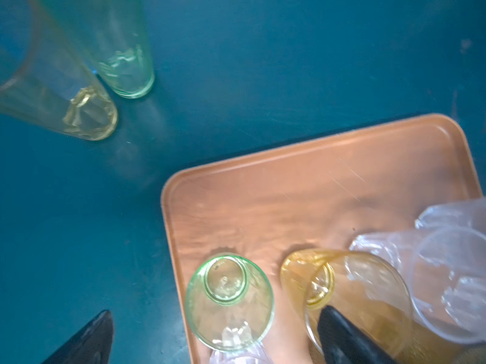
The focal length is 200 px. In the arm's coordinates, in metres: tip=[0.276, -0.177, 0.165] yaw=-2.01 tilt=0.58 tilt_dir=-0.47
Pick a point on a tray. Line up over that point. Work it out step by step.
Tray: at (321, 189)
Spot straight below the gripper: (210, 260)
Error right in the image ≈ 0.141 m
Error up in the image ≈ 0.081 m
Image right, in the arm's axes = (cos(yaw), sin(yaw)) = (cos(-2.01), sin(-2.01)) = (-0.425, -0.905)
Image up, in the arm's axes = (-sin(yaw), cos(yaw)) = (0.905, -0.425)
Move = error right · image right + error up · image up = 0.141 · (-0.425, -0.905) + 0.081 · (0.905, -0.425) = (0.013, -0.162) m
Goal = tip + move = (0.276, -0.177) + (0.013, -0.162) = (0.289, -0.339) m
Length of the move = √(0.013² + (-0.162)²) = 0.163 m
Lined up to begin with (within 0.02 m)? 0.163 ≥ 0.02, so no
